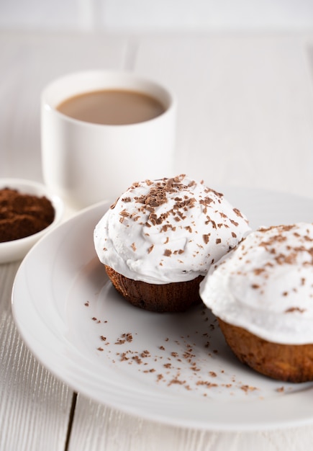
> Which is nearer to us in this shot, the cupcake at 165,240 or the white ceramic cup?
the cupcake
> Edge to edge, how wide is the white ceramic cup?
8.0 cm
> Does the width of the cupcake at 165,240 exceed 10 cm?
no
